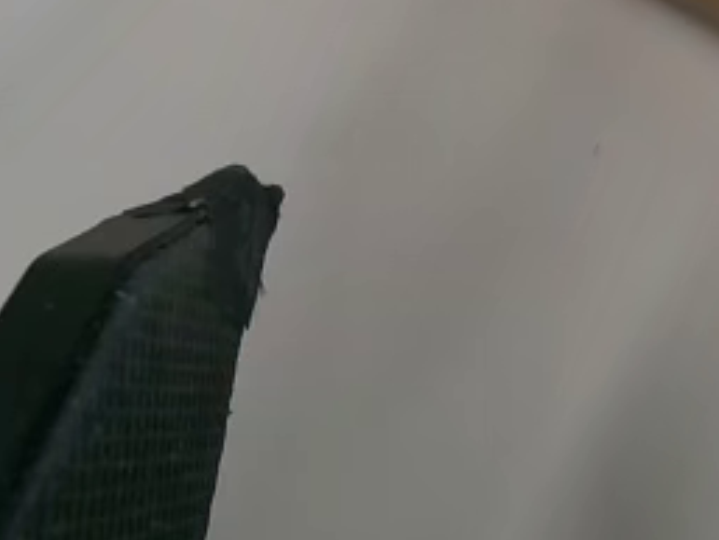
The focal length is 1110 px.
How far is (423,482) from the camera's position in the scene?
0.17 m

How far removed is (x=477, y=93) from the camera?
0.20 meters

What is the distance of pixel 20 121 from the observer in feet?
0.64

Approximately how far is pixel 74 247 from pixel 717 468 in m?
0.12

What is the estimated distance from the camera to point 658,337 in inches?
7.20

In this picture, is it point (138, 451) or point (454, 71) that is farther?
point (454, 71)

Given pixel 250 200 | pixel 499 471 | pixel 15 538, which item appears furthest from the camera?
pixel 499 471

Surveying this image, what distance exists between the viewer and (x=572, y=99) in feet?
0.65

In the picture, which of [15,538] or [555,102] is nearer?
[15,538]

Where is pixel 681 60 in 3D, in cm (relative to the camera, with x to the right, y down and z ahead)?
(6.0, -3.9, 19.8)

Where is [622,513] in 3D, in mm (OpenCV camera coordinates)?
(41, 38, 174)

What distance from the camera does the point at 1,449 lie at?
68 mm

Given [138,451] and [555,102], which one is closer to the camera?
[138,451]

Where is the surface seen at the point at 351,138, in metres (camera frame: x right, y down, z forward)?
(-0.001, -0.023, 0.196)

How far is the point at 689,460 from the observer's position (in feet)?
0.58

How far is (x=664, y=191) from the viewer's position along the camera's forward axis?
0.628 feet

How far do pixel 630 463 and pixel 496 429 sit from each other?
0.02m

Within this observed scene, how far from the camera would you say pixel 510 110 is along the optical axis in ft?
0.65

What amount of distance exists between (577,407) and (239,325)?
0.09 metres

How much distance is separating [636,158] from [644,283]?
0.93 inches

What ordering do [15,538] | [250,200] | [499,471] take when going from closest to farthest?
[15,538] → [250,200] → [499,471]

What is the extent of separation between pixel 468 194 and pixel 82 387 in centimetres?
12.7
